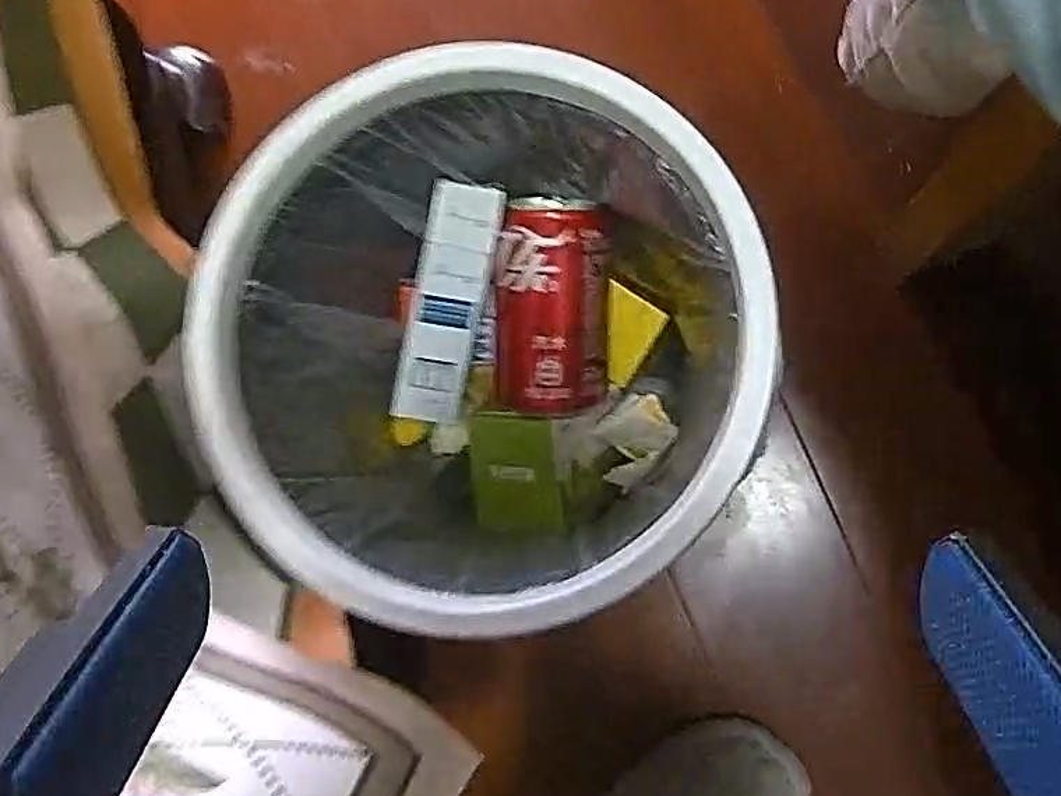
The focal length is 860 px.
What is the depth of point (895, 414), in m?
0.576
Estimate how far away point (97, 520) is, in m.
0.318
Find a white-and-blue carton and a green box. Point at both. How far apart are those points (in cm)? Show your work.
White-and-blue carton: at (448, 299), depth ≈ 45.3 cm
Green box: at (518, 481), depth ≈ 46.9 cm
Difference in the image plane ≈ 10.7 cm
Depth difference = 46.9 − 45.3 = 1.6 cm
Straight-line distance = √(difference in the image plane² + depth difference²) = √(10.7² + 1.6²) = 10.8 cm
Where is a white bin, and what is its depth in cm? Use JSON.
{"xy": [236, 376], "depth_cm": 36.6}
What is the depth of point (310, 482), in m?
0.383
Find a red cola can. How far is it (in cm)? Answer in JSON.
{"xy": [553, 306], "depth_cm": 43.9}
